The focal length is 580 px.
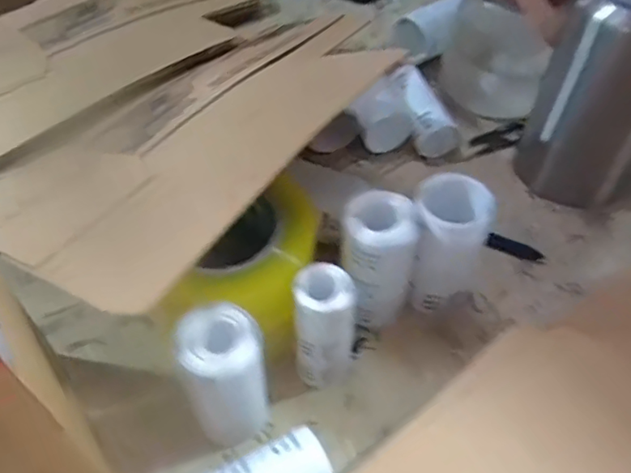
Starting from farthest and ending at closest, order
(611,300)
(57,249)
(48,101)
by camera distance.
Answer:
(48,101) > (611,300) > (57,249)

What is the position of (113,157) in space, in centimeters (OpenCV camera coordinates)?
(-16.2, -6.3, 45.7)

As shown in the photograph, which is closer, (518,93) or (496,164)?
(496,164)

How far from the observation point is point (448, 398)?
34.0cm

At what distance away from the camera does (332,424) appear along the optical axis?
382 millimetres

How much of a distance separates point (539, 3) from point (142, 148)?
343 mm

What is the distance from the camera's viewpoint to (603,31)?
0.410m

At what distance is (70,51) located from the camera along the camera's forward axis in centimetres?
65.0

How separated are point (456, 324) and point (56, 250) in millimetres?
283

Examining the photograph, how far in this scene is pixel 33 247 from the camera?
0.372 metres

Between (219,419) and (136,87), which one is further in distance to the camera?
(136,87)

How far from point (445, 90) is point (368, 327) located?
0.302 meters

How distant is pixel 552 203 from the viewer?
50.5cm

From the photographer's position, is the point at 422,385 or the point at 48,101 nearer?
the point at 422,385

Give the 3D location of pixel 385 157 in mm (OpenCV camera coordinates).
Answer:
(66, -74, 545)

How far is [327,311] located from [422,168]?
0.243 metres

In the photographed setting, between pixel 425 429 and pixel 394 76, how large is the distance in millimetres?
367

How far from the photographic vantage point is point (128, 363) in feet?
1.372

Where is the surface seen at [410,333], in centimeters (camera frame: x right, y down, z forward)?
(6.9, 7.1, 42.6)

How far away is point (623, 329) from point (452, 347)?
0.121 meters

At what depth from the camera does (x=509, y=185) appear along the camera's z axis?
51.9 centimetres

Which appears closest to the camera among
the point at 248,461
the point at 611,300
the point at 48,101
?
the point at 248,461

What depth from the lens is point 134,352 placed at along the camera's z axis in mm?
424
